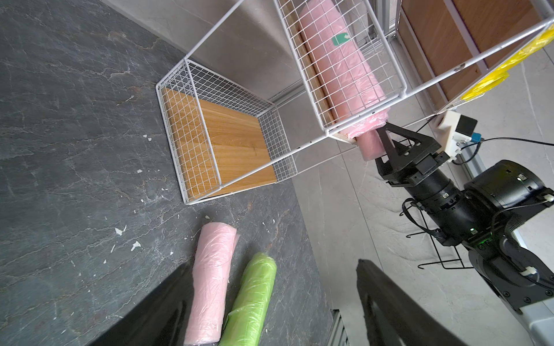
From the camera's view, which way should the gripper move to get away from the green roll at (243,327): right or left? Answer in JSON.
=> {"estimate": "right"}
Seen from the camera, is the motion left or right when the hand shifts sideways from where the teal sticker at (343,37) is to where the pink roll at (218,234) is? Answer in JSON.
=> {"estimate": "left"}
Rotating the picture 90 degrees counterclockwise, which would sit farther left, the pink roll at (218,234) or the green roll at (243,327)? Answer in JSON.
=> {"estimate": "the pink roll"}
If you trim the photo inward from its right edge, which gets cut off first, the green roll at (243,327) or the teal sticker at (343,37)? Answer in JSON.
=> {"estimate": "the teal sticker"}
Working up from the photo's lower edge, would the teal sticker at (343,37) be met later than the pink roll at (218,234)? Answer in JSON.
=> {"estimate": "yes"}
